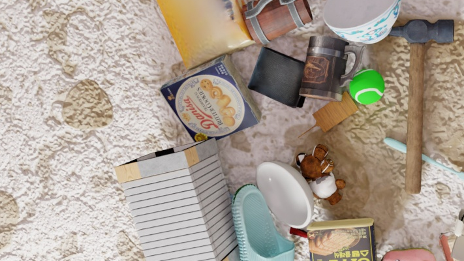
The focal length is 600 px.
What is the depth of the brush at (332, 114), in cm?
116.2
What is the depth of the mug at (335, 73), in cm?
109.7
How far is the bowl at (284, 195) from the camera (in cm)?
117.1
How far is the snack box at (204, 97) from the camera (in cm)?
116.3
